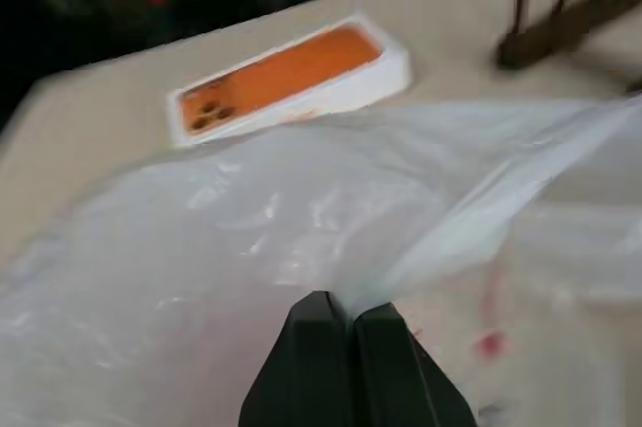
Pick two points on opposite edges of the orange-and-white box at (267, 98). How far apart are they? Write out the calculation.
Actual size ≈ 17.6 cm
Edge pixels: (171, 138), (397, 45)
Size in pixels = √((397 − 171)² + (138 − 45)²) = 244 px
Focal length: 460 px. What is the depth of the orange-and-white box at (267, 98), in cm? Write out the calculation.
Depth = focal length × actual size / size in pixels = 460 × 17.6 / 244 = 33.2 cm
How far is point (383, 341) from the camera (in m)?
0.073
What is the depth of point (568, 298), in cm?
19.1
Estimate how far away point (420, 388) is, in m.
0.064
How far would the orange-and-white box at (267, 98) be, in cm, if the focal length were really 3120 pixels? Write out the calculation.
Depth = focal length × actual size / size in pixels = 3120 × 17.6 / 244 = 225.0 cm
